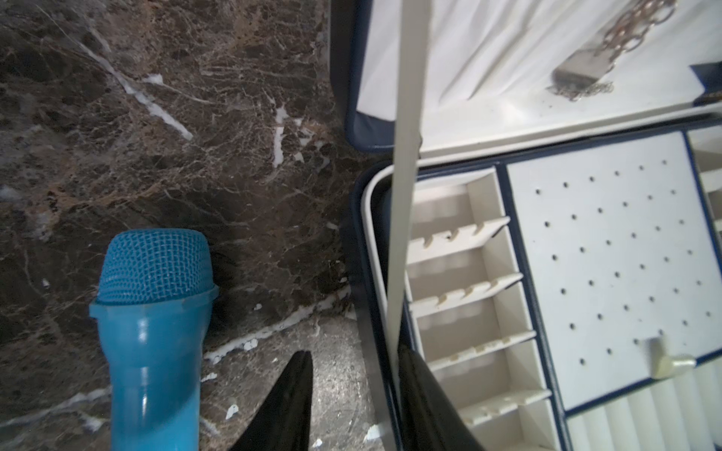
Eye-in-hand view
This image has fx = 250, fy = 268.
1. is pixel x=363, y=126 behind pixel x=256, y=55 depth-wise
nope
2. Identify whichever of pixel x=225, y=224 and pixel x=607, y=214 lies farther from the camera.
pixel x=225, y=224
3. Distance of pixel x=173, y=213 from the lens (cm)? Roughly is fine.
15
